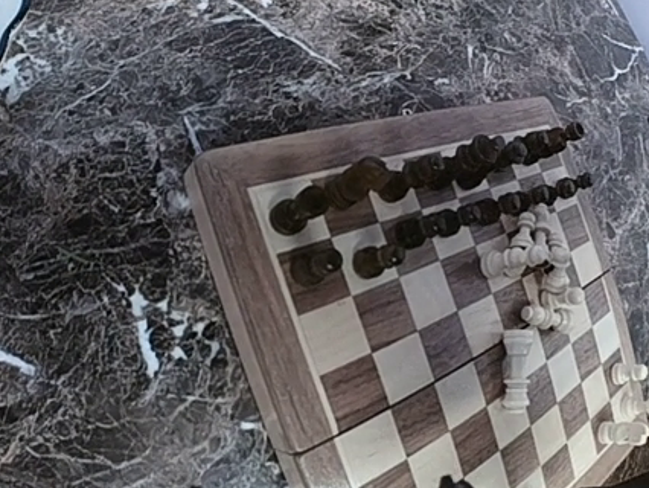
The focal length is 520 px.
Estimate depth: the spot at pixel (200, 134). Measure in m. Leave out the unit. 0.259
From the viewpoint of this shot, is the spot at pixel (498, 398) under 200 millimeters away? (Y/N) N
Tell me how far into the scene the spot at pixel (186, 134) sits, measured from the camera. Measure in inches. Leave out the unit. 10.1
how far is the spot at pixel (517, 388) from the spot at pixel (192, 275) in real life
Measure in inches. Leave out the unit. 7.4
